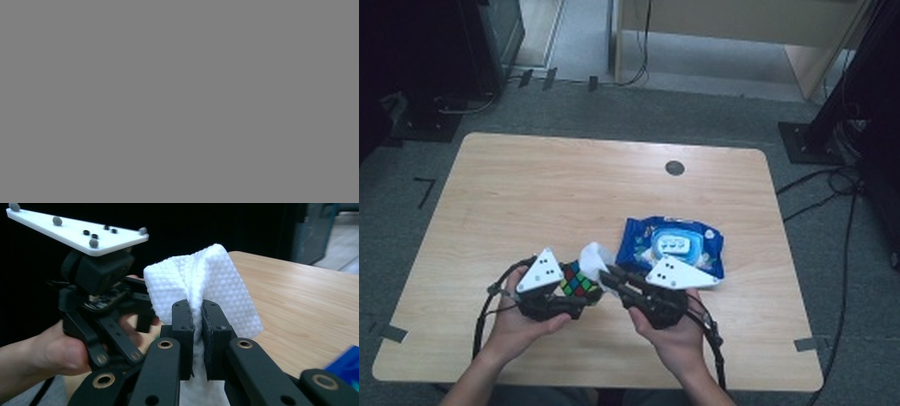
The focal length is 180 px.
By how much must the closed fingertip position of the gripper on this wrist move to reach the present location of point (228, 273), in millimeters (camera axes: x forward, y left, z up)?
(2, -22, 26)

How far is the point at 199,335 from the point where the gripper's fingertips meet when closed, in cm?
2.1

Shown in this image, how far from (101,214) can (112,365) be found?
38.57 inches

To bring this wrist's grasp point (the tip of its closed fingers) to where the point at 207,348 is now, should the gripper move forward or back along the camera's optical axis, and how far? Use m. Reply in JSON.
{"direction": "back", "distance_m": 0.030}

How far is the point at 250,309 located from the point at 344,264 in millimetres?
2136

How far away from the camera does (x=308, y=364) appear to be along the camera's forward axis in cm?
25.0

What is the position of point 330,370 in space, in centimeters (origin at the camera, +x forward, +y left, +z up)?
(21.1, -17.5, -7.7)

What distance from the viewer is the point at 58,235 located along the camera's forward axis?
115mm

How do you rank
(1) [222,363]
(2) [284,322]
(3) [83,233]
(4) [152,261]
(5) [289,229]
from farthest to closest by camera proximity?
(5) [289,229], (4) [152,261], (2) [284,322], (3) [83,233], (1) [222,363]

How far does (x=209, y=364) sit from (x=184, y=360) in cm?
1.1

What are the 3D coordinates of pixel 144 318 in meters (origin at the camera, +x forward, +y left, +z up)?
(0.197, 0.037, -0.015)

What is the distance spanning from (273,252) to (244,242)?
0.218 meters

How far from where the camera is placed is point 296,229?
1.242m

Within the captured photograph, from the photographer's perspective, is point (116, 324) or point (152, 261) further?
point (152, 261)

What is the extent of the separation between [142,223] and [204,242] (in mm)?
488

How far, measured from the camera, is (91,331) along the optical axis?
131mm

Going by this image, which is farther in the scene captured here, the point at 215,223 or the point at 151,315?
the point at 215,223

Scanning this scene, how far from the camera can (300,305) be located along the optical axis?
0.351 m

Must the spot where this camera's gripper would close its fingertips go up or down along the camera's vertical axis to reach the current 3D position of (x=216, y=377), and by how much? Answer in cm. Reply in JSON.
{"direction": "down", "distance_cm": 2.4}

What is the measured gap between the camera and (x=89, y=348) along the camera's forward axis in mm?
126

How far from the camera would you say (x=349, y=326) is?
28.9 cm

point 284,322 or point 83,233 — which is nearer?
point 83,233

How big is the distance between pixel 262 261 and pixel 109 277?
0.514 meters

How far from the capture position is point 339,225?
2.519 meters

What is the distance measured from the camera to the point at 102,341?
0.141 metres

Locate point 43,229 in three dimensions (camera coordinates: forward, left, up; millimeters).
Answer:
(116, 86, 48)

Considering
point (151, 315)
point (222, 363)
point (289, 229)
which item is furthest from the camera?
point (289, 229)
